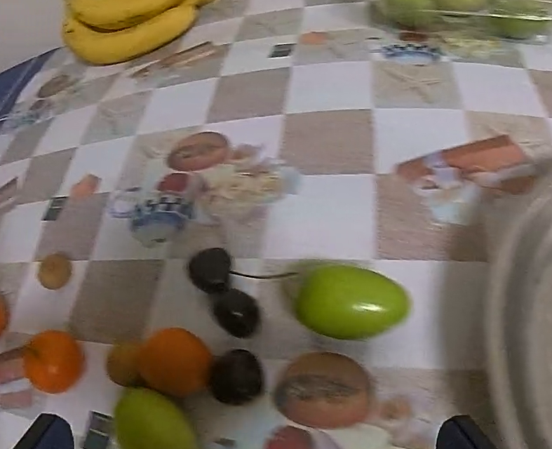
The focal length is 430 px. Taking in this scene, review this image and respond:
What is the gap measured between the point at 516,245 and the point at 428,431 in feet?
0.332

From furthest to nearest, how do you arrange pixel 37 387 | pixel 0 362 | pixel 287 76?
1. pixel 287 76
2. pixel 0 362
3. pixel 37 387

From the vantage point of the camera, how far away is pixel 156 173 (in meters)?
0.325

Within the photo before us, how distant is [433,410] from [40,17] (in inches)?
26.91

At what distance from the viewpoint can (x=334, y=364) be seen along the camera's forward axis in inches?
8.30

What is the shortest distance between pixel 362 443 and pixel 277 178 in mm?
175

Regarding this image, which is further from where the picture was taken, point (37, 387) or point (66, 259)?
point (66, 259)

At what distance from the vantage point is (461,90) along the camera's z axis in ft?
0.978

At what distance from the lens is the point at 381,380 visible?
20.0cm

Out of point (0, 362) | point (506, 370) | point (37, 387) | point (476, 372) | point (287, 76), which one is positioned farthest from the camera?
point (287, 76)

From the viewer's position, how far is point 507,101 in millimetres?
283

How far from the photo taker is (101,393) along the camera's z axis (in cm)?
23.2

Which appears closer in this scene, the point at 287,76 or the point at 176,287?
the point at 176,287

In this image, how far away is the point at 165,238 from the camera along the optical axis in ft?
0.939

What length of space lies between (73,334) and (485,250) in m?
0.267

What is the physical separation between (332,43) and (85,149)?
245 millimetres

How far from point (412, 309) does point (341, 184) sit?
9.5cm

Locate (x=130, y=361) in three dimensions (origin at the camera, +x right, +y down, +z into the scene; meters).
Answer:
(-0.080, 0.074, 0.219)

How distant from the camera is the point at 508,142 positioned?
263 millimetres

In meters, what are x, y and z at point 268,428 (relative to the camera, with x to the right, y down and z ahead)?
(-0.003, 0.102, 0.199)

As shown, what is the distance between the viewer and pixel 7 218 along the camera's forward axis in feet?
1.171

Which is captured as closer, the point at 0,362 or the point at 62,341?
the point at 62,341

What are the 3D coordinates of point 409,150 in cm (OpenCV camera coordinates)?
(8.8, -5.1, 27.6)
